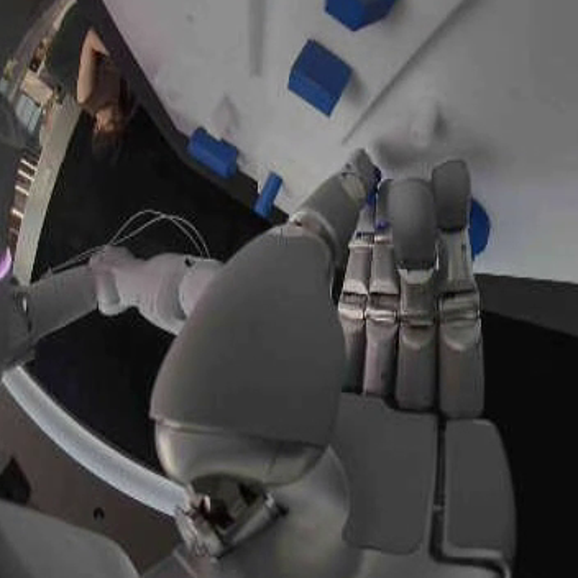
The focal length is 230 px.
Input: Quick one: depth of the surface at (233,32), in centimetres? Roughly is fine.
Output: 8 centimetres.
Input: Quick one: depth of the surface at (350,41), in centimetres? Roughly is fine.
Output: 6 centimetres.
Input: Quick one: depth of the surface at (362,97), in centimetres? Roughly is fine.
Output: 8 centimetres.
Input: Quick one: depth of the surface at (165,41), in centimetres? Roughly is fine.
Output: 10 centimetres.
Input: Quick one: depth of the surface at (204,132), in centimetres? Roughly is fine.
Output: 23 centimetres.
Input: Quick one: depth of the surface at (324,30), in centimetres? Roughly is fine.
Output: 6 centimetres.
